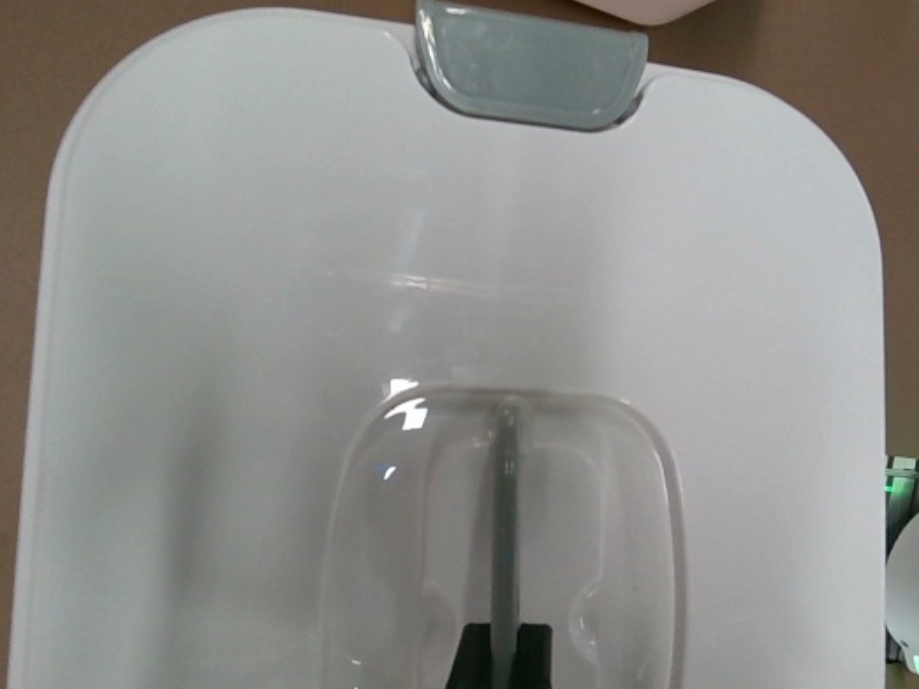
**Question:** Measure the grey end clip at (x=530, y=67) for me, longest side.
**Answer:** approximately 6.2 centimetres

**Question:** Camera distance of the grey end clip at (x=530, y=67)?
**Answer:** approximately 18.7 centimetres

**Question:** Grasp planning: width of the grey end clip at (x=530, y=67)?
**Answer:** approximately 2.8 centimetres

